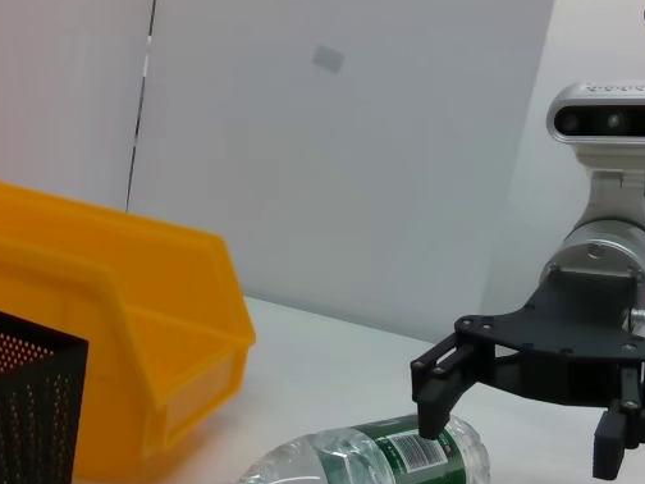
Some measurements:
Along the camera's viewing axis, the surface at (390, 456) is 37.9 cm out.
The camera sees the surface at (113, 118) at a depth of 79.0 cm.
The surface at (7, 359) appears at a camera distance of 30.6 cm.
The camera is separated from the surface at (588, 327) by 36.1 cm.
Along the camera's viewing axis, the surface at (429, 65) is 77.7 cm out.
